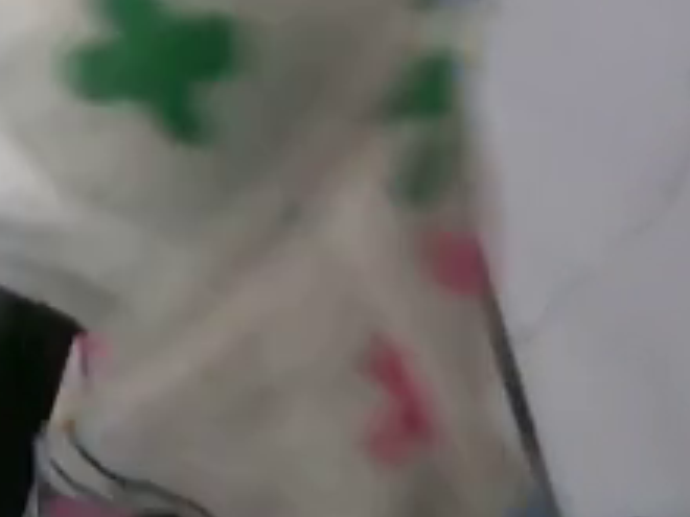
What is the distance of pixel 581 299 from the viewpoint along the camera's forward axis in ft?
4.13

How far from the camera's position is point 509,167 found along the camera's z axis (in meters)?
1.26

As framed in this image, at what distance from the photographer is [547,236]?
49.58 inches

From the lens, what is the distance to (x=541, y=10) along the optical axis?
4.348 ft

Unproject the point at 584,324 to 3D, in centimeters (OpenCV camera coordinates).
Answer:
(29.8, 8.2, 125.3)

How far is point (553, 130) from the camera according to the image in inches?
50.95

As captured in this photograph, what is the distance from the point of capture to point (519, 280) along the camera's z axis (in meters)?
1.23

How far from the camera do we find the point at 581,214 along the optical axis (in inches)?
50.52

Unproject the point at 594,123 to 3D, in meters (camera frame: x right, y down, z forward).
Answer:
(0.326, -0.176, 1.317)

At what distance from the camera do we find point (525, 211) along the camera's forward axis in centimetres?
125.7

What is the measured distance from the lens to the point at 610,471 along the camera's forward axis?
1.22 m

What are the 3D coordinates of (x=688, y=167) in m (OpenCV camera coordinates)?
(0.464, -0.123, 1.353)
